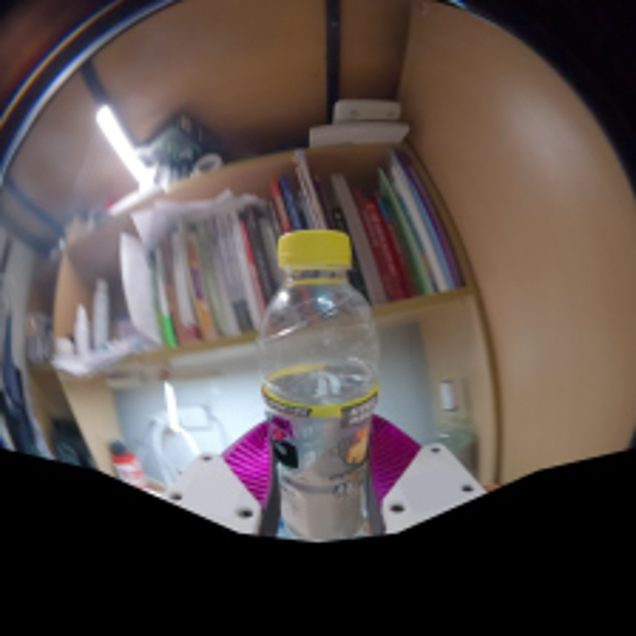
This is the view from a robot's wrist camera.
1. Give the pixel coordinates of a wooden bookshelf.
column 452, row 302
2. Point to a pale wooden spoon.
not found
